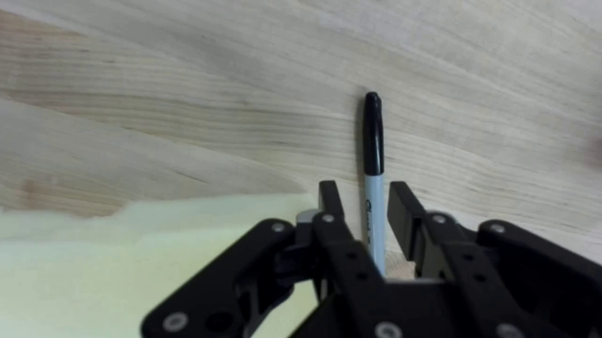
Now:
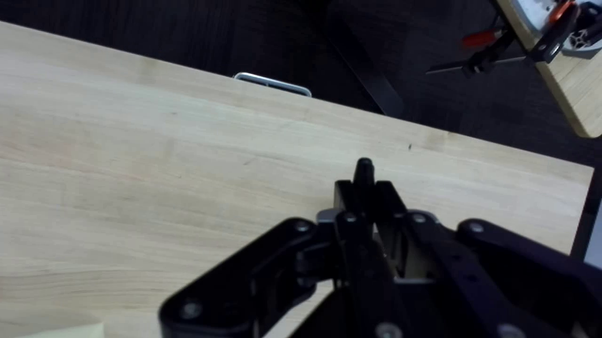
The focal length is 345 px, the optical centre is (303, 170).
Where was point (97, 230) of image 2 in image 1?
[320, 47]
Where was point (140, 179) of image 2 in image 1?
out of view
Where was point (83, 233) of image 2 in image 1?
[300, 47]
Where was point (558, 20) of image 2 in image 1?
out of view
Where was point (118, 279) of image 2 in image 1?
[334, 132]
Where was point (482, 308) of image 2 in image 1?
on the gripper
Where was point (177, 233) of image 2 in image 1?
[429, 73]
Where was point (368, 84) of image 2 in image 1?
out of view
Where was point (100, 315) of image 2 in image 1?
[302, 184]
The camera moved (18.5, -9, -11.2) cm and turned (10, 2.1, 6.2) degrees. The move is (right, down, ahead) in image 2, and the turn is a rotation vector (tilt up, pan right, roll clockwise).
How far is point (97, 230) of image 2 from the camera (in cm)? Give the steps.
In image 1: (320, 47)
Lens distortion: small
Corrected for the turn = (320, 47) rotated by (-10, -2.1, -6.2) degrees = (297, 111)
Parallax in x = 297 - 97 = 200 px
Pixels from centre = 297 - 303 = -6 px
Depth = (focal length * move right - pixels from centre * move ahead) / parallax = (345 * 18.5 - (-6) * (-11.2)) / 200 = (6382.5 - 67.2) / 200 = 6315.3 / 200 = 31.6 cm
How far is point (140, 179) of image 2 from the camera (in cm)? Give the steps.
In image 1: out of view, so can't triangulate
Depth by eye: about 31.9 cm
